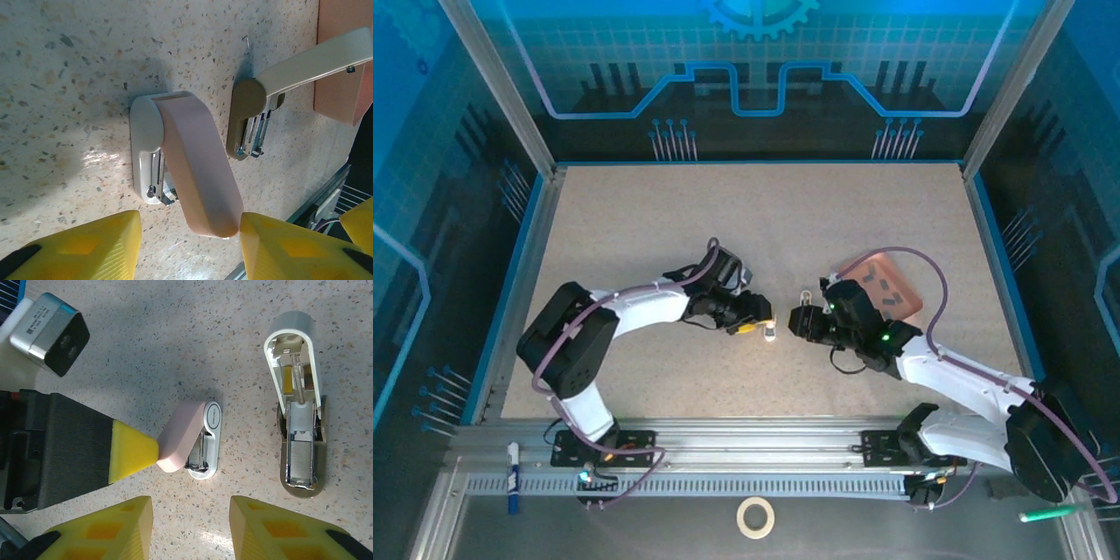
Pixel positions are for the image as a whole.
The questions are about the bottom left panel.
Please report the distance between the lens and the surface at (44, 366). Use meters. It's about 0.149 m away.
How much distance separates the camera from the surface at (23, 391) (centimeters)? It's about 12.7 cm away.
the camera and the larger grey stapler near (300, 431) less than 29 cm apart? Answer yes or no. Yes
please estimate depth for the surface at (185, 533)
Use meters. Looks like 0.205 m.
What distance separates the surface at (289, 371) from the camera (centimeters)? I'd say 12.9 cm.
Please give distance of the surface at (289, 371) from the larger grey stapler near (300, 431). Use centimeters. About 3.9 cm apart.
